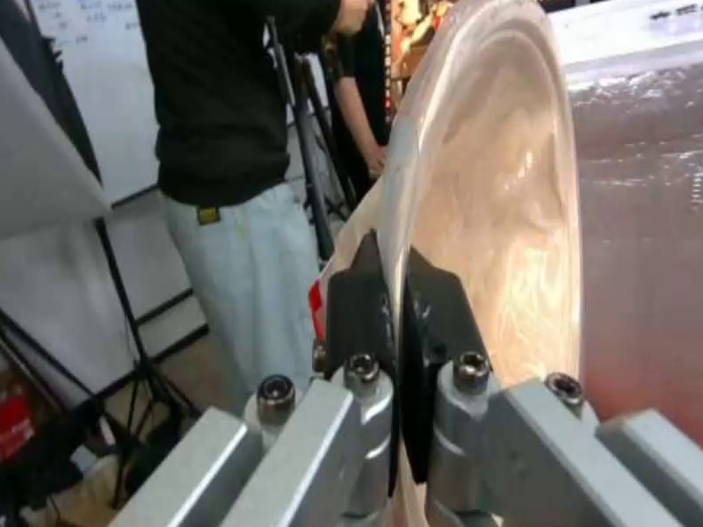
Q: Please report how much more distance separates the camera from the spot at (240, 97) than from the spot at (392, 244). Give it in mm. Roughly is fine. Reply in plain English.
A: The spot at (240, 97) sits 779 mm further back.
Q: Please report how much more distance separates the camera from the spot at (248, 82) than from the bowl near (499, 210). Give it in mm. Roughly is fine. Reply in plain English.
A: The spot at (248, 82) sits 713 mm further back.
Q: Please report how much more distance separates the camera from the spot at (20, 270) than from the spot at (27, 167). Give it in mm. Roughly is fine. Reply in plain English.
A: The spot at (20, 270) sits 1036 mm further back.
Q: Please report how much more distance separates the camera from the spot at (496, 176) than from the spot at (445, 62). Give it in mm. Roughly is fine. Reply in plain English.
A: The spot at (496, 176) sits 57 mm further back.
